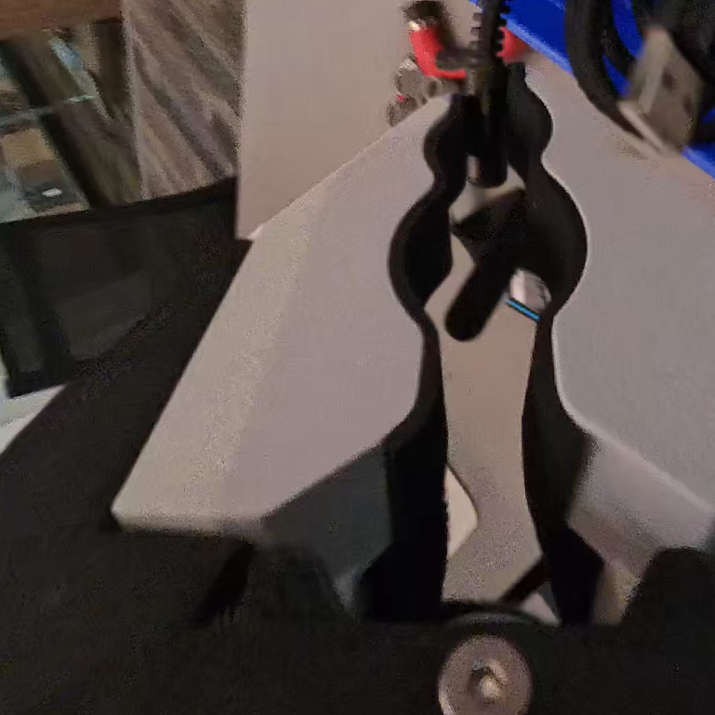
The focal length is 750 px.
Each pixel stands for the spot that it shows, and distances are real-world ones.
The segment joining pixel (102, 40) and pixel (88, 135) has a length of 1475 millimetres.
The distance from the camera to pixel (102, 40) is 3505 millimetres.
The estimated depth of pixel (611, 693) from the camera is 54 millimetres.
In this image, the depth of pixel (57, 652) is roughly 66 millimetres.
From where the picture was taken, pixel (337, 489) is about 72 millimetres away.
